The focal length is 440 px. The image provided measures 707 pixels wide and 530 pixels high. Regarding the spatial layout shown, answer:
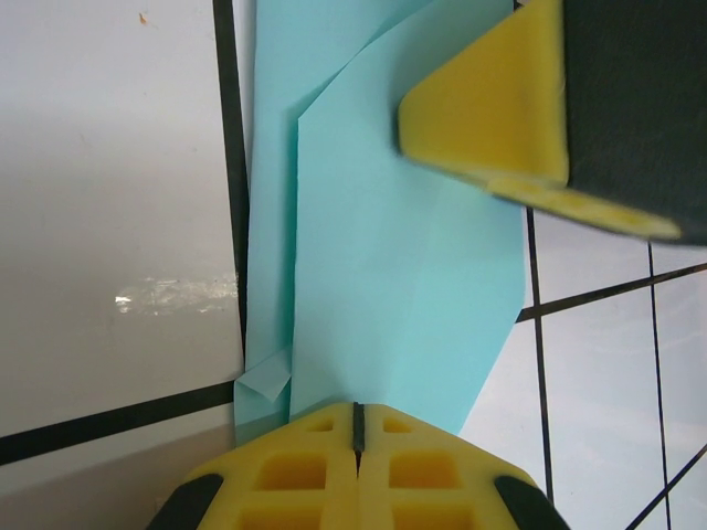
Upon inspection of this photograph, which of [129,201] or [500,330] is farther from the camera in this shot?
[500,330]

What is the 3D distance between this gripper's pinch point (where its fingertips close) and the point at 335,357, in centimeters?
1.6

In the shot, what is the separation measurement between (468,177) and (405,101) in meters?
0.024

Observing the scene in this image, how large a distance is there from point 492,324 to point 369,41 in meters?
0.084

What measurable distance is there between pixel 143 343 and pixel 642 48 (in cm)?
9.8

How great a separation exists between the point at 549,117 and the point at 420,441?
6.2 cm

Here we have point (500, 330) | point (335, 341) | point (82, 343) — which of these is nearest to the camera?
point (82, 343)

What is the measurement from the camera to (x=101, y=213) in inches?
2.74

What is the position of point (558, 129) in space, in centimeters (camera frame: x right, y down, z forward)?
(3.7, -2.5, 7.9)

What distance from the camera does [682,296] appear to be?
0.745 ft

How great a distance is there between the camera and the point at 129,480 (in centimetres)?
7.1

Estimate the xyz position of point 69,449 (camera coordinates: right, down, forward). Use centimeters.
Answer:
(-4.3, 2.8, 6.6)

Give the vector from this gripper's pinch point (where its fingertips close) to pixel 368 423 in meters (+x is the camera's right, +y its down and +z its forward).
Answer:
(0.002, -0.005, -0.013)

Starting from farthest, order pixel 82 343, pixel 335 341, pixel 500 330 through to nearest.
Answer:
pixel 500 330, pixel 335 341, pixel 82 343

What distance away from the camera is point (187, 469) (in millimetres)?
77

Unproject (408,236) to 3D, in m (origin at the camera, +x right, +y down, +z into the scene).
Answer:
(0.014, -0.008, 0.110)

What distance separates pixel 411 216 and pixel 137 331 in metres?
0.068

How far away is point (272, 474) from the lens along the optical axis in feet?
0.236

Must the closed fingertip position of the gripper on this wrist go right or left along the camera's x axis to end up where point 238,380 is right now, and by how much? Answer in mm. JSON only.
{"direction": "left", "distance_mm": 23}

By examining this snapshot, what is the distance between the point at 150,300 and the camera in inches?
2.90

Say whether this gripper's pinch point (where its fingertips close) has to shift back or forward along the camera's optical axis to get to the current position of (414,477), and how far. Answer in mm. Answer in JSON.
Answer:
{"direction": "back", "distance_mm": 21}

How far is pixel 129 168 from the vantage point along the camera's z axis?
72mm

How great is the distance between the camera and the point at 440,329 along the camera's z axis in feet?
0.382

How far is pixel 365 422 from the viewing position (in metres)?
0.081

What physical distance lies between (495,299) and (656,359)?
0.130 metres

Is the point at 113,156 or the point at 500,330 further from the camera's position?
the point at 500,330
